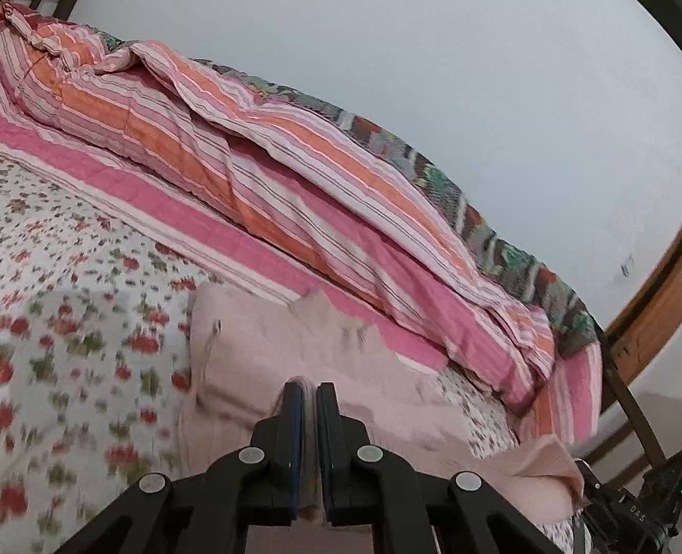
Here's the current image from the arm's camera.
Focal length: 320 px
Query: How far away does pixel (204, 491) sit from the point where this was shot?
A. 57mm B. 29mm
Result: A. 57mm
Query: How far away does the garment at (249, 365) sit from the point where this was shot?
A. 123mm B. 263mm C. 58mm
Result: B. 263mm
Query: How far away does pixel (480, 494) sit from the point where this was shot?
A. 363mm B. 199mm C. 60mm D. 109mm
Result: C. 60mm
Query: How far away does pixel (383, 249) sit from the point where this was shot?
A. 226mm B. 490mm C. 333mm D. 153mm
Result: B. 490mm
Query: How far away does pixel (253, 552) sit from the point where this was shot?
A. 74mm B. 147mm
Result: B. 147mm
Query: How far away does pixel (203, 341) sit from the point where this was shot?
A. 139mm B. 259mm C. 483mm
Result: B. 259mm
